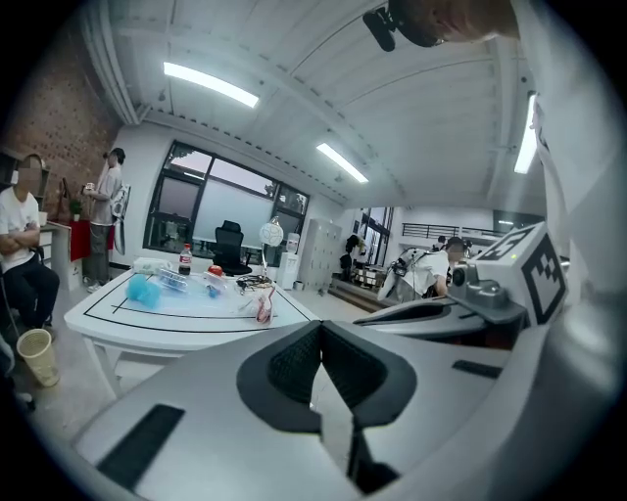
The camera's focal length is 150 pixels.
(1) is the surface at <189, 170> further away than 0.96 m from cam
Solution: Yep.
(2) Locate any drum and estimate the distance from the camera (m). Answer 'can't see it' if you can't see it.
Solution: can't see it
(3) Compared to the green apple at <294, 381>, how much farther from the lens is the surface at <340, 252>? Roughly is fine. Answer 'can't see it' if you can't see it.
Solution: can't see it
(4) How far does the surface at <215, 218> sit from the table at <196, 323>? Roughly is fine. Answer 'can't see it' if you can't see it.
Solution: Approximately 3.1 m.
